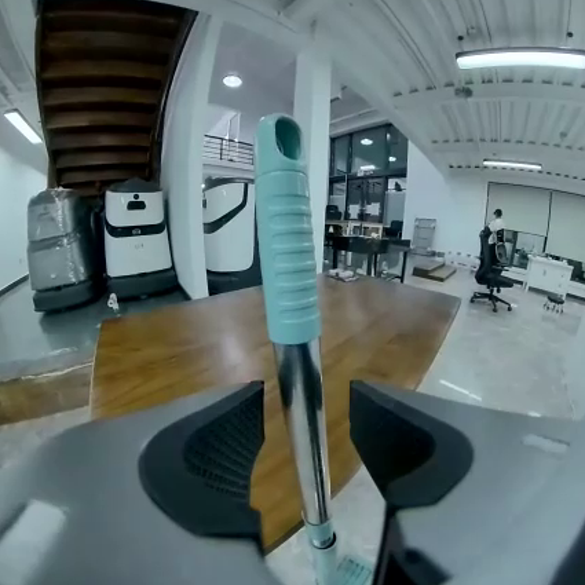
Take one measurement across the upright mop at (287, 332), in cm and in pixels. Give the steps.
True size: about 2.3 cm
Opposite edges: (269, 334), (320, 330)
Size in the image = sqrt((320 - 269)^2 + (334 - 330)^2) = 51 px
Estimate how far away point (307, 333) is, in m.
0.09
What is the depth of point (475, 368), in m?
1.37
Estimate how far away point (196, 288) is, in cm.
137.1
